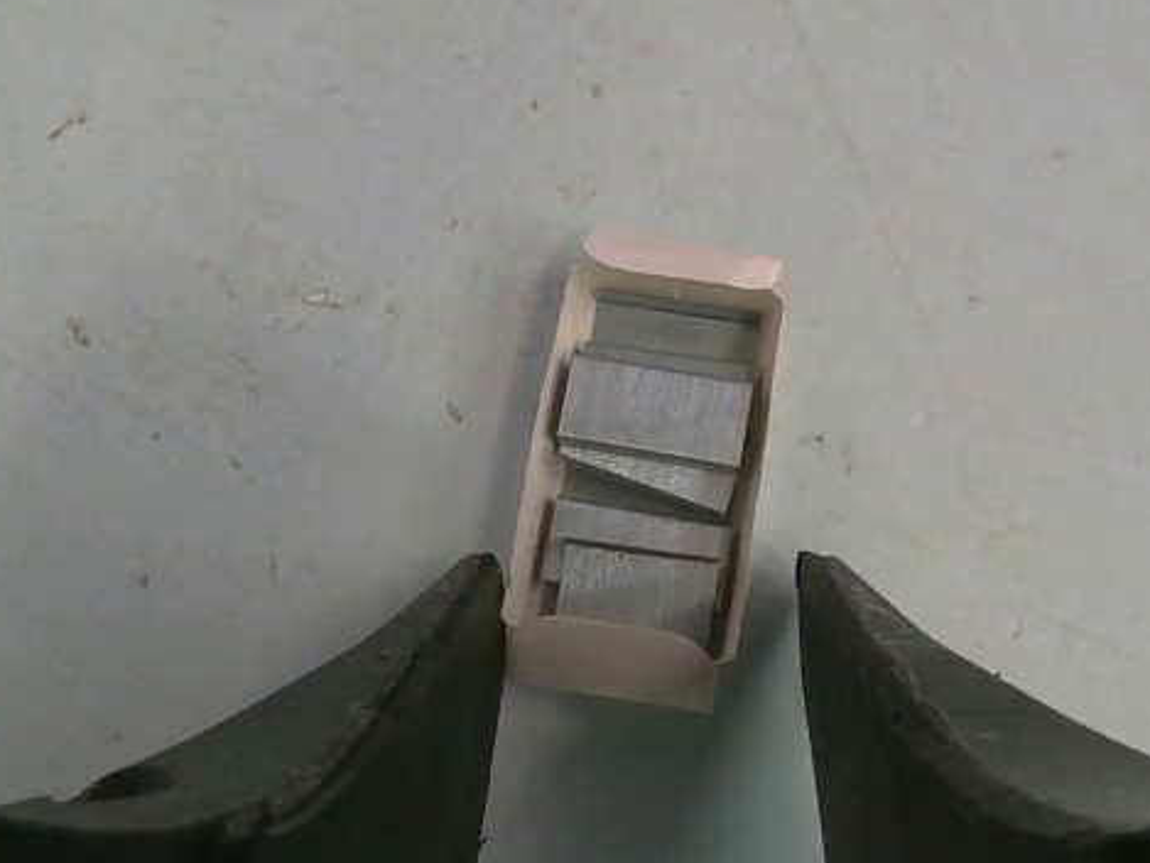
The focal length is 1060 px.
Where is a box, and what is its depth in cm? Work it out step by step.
Position in the image: (643, 665)
Opposite edges: (610, 695), (680, 244)
Apparent span = sqrt((680 - 610)^2 + (695 - 244)^2) = 456 px
Actual span: about 6.7 cm
Depth = focal length * actual span / apparent span = 1060 * 6.7 / 456 = 15.6 cm
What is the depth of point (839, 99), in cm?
17.5
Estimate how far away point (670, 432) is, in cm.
15.5
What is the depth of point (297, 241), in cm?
17.1
